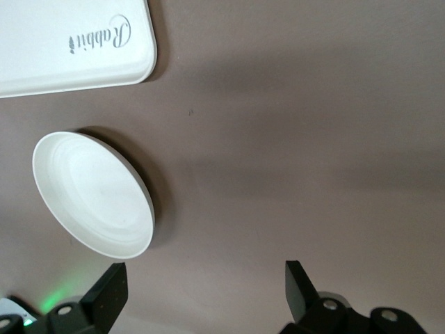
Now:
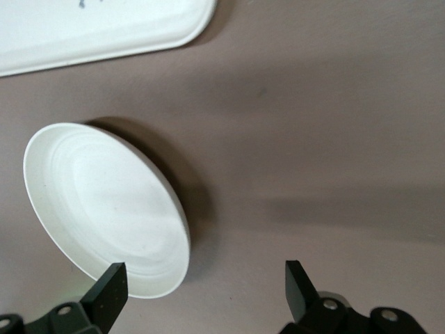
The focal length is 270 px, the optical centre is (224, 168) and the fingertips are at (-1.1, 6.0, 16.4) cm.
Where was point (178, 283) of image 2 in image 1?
[147, 245]
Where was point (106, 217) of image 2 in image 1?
[95, 199]
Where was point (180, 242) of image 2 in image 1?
[148, 216]
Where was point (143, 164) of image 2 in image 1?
[118, 160]
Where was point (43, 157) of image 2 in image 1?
[47, 155]
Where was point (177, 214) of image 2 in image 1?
[145, 196]
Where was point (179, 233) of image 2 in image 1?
[147, 209]
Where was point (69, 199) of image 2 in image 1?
[67, 186]
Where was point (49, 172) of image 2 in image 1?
[52, 166]
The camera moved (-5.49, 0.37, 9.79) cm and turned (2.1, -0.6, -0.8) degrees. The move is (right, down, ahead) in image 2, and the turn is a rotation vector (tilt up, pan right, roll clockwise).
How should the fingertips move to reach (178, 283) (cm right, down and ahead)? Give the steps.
Match in image 1: (147, 245)
Lens distortion: small
Corrected for the turn = (147, 245) rotated by (-2.1, 0.6, 0.8) degrees = (148, 254)
Disparity in x = 148 - 178 = -30 px
Pixels from centre = 148 - 224 = -76 px
Depth = (focal length × move right - pixels from centre × move ahead) / disparity = (270 × (-5.49) - (-76) × 9.79) / (-30) = (-1482.3 - (-744.04)) / (-30) = -738.26 / (-30) = 24.6 cm
Right of the camera = (x - centre x) × depth / focal length = (178 - 224) × 24.6 / 270 = -4.2 cm
Down from the camera = (y - centre y) × depth / focal length = (283 - 168) × 24.6 / 270 = 10.5 cm
Offset = (right, down, depth) - fingertips = (-4.2, 10.5, 24.6) - (-1.1, 6.0, 16.4) = (-3.1, 4.5, 8.2) cm
Between the fingers? no
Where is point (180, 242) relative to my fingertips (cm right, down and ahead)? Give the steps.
Match in image 1: (148, 216)
Lens distortion: small
Corrected for the turn = (148, 216) rotated by (-2.1, 0.6, 0.8) degrees = (150, 225)
Disparity in x = 150 - 180 = -30 px
Pixels from centre = 150 - 224 = -74 px
Depth = (focal length × move right - pixels from centre × move ahead) / disparity = (270 × (-5.49) - (-74) × 9.79) / (-30) = (-1482.3 - (-724.46)) / (-30) = -757.84 / (-30) = 25.3 cm
Right of the camera = (x - centre x) × depth / focal length = (180 - 224) × 25.3 / 270 = -4.1 cm
Down from the camera = (y - centre y) × depth / focal length = (242 - 168) × 25.3 / 270 = 6.9 cm
Offset = (right, down, depth) - fingertips = (-4.1, 6.9, 25.3) - (-1.1, 6.0, 16.4) = (-3.0, 0.9, 8.9) cm
Between the fingers? no
